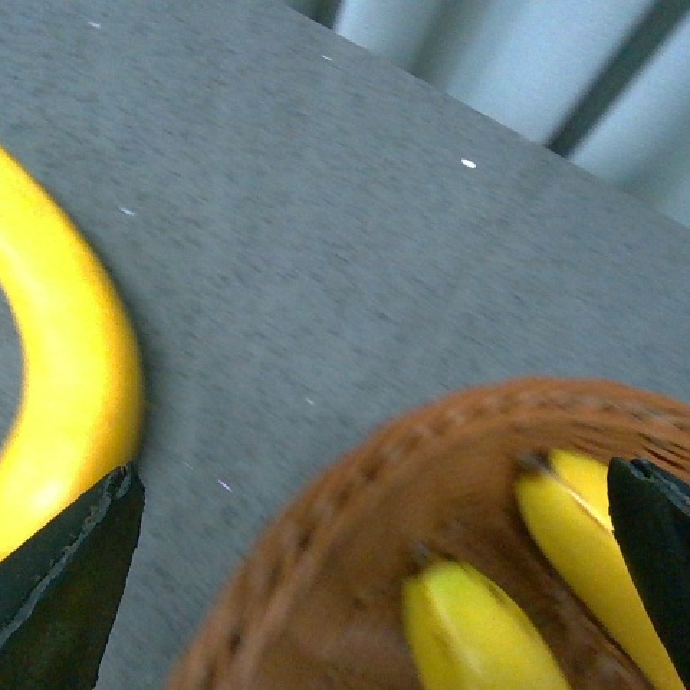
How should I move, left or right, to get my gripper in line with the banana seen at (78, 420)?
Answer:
left
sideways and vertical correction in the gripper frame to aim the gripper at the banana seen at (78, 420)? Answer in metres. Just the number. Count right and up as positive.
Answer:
[-0.082, -0.040]
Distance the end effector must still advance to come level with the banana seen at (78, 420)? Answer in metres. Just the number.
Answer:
0.071
